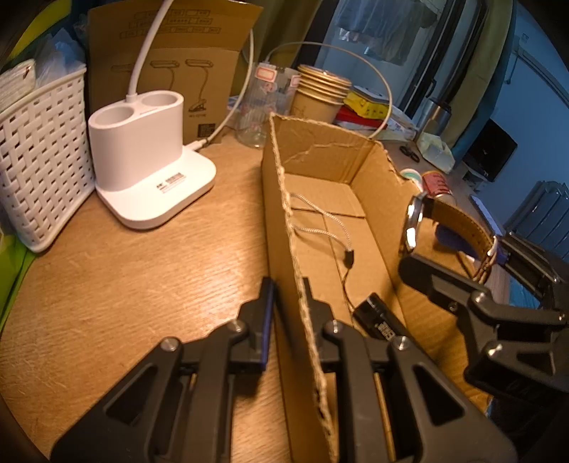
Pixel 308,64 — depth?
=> ~43.3 cm
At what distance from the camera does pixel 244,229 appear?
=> ~17.1 cm
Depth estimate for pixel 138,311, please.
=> ~10.5 cm
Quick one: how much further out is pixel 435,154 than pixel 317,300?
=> ~34.0 cm
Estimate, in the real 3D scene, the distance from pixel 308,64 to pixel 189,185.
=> ~48.9 cm
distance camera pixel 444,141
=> ~86.2 cm
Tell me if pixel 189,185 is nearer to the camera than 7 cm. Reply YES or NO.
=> NO
